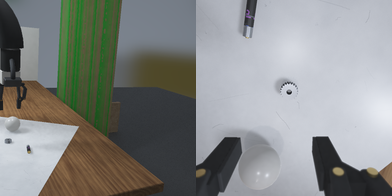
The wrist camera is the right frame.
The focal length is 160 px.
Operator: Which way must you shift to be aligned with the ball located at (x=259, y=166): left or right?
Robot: Left.
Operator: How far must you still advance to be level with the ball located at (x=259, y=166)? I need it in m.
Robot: ~0.070 meters.
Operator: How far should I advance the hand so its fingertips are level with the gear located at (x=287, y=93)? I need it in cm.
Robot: ~10.8 centimeters.
